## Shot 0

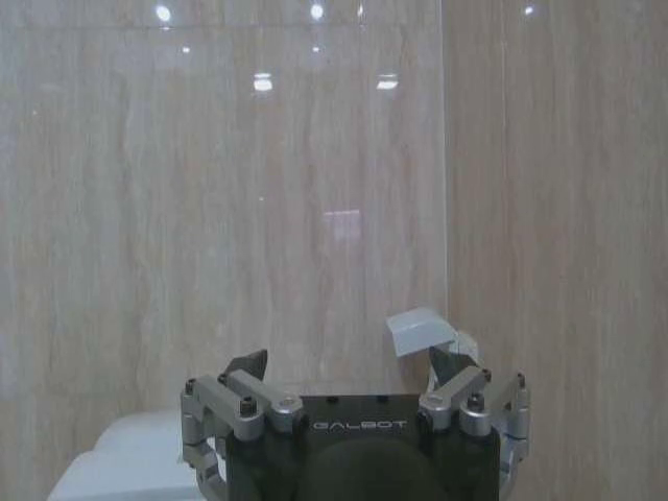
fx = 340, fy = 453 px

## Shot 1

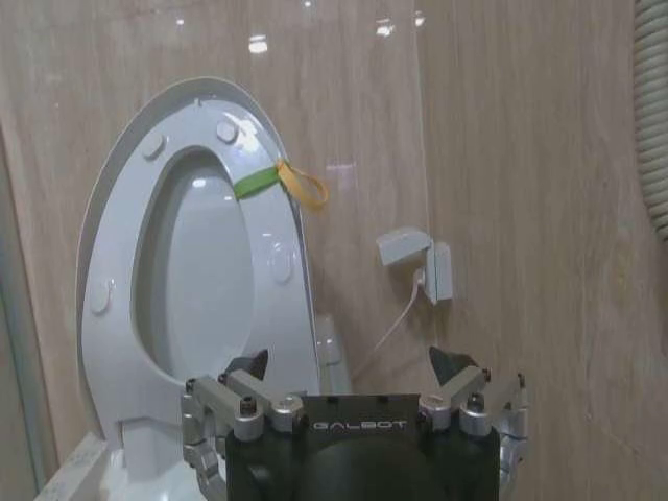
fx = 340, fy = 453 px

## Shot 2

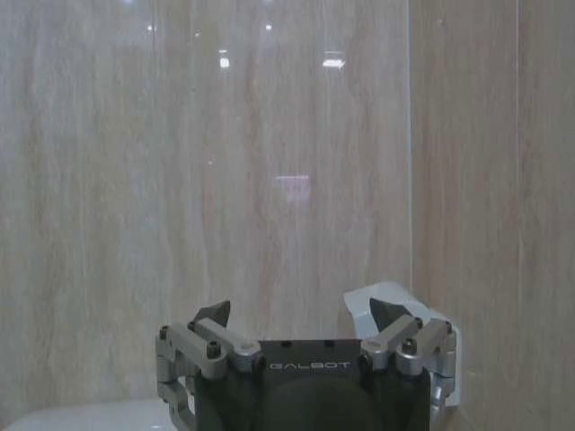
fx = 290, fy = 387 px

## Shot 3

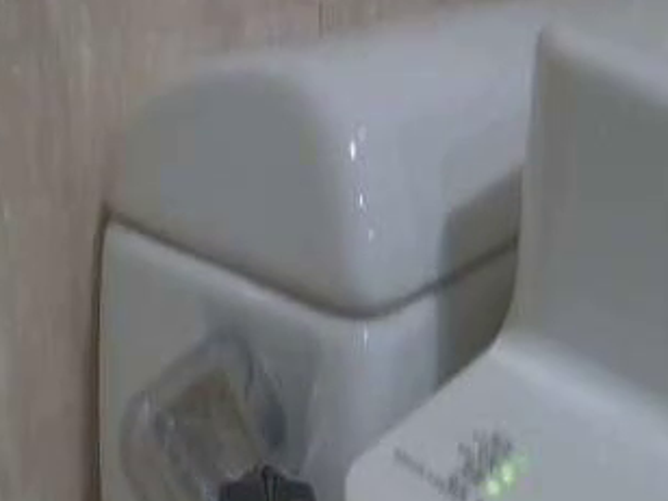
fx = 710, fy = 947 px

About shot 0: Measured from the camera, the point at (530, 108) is 454mm away.
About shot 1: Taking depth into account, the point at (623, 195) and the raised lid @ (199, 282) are 589mm apart.
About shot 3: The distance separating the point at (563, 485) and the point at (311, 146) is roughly 112mm.
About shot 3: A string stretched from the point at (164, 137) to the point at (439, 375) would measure 133mm.
